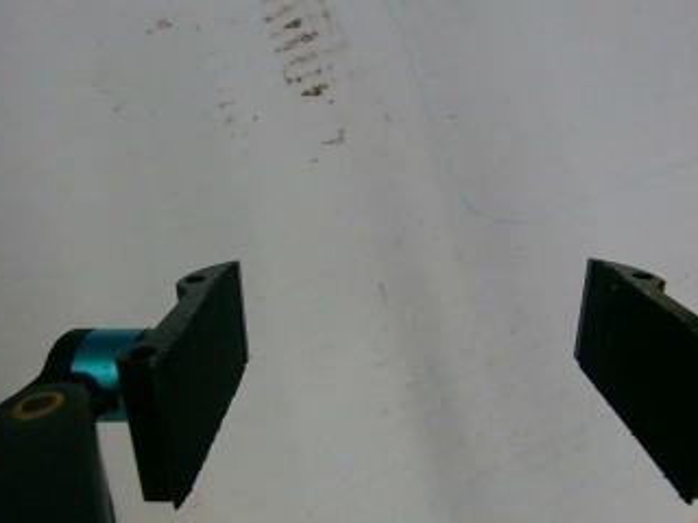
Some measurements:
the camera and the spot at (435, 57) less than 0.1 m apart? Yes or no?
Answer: no
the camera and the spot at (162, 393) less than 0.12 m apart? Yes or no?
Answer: yes
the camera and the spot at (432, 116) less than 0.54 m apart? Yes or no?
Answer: yes
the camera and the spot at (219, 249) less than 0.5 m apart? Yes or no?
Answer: yes
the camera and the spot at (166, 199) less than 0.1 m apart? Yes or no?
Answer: no
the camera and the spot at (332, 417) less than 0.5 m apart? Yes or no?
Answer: yes
